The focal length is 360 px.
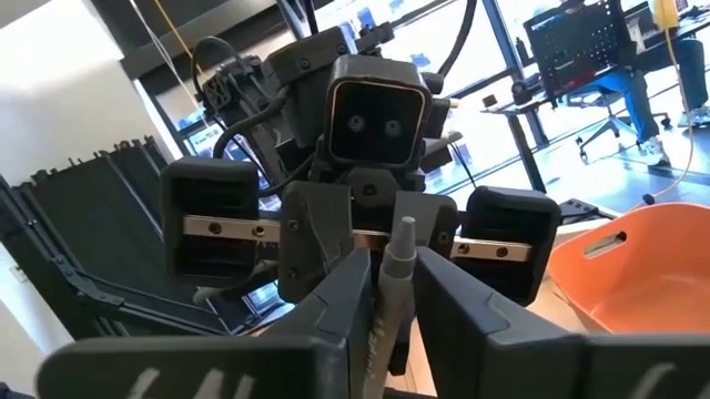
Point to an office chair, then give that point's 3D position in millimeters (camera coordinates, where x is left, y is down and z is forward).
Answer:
[610,124], at (-2015, -611, 2889)

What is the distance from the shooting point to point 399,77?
180 millimetres

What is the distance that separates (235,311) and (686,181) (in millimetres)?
3118

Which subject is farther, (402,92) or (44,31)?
(44,31)

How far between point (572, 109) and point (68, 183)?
4224mm

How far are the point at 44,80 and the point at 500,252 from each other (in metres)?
3.896

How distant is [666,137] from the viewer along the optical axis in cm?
262.1

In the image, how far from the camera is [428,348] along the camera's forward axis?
9.1 centimetres

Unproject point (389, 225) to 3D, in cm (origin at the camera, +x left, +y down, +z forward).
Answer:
(-1.4, 1.2, 17.6)

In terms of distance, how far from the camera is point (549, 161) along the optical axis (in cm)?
317.5

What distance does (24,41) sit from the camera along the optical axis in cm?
285.9

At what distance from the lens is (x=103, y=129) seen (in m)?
2.984

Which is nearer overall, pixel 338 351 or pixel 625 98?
pixel 338 351

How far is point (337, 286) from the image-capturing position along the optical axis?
0.254ft

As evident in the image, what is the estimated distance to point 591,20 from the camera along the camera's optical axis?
1.858m

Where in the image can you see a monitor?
(570, 40)

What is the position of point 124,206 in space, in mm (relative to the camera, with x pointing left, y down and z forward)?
(1858, 53, 2793)

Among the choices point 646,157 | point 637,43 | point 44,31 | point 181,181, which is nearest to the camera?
point 181,181

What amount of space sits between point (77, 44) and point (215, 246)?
3.879 m
